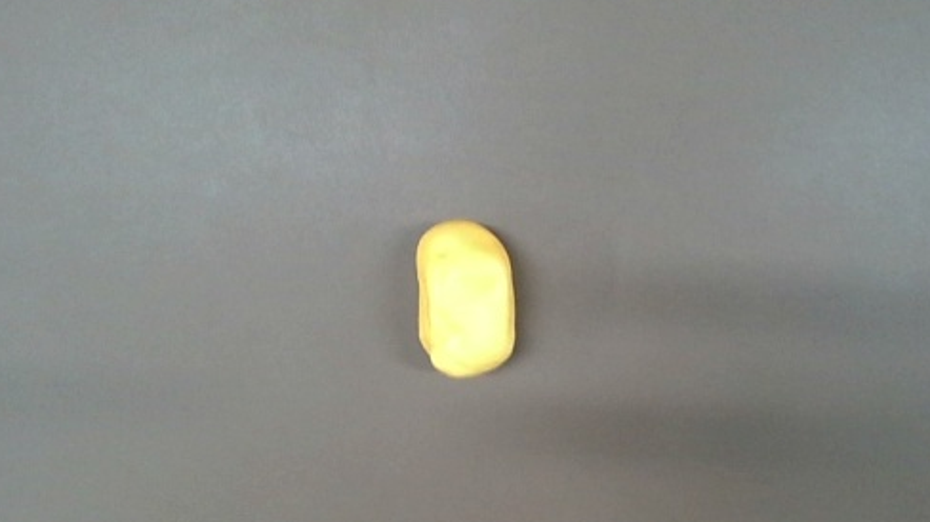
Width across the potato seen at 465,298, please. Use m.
Somewhere near 0.053 m.
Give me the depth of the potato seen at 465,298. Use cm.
Close to 39.5 cm.
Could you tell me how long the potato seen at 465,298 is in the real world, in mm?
I'd guess 86 mm.
